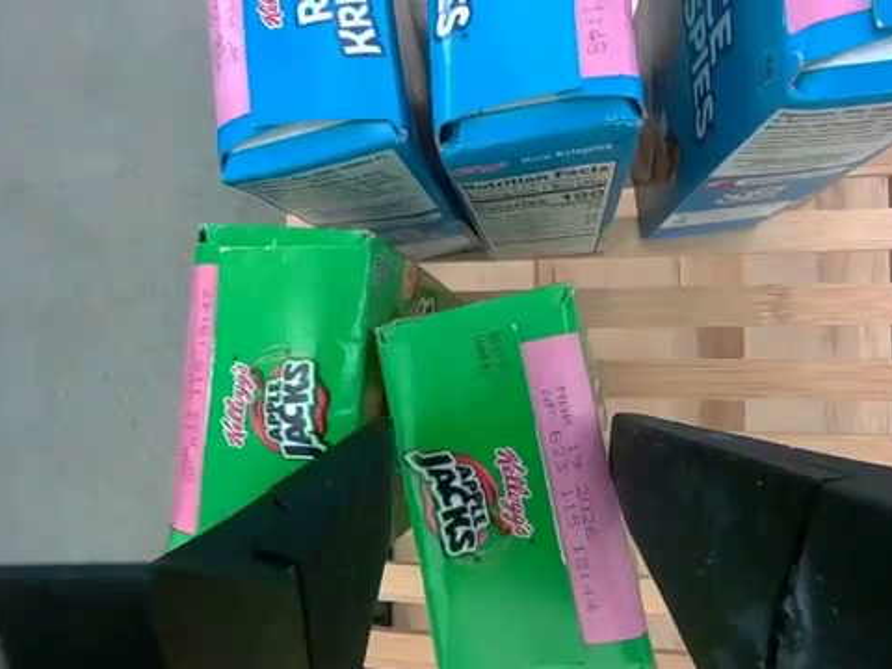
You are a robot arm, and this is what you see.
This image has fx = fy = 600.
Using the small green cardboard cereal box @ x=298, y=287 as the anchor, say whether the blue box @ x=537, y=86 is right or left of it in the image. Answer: Right.
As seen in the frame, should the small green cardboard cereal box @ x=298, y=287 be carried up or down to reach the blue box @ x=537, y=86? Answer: Up.
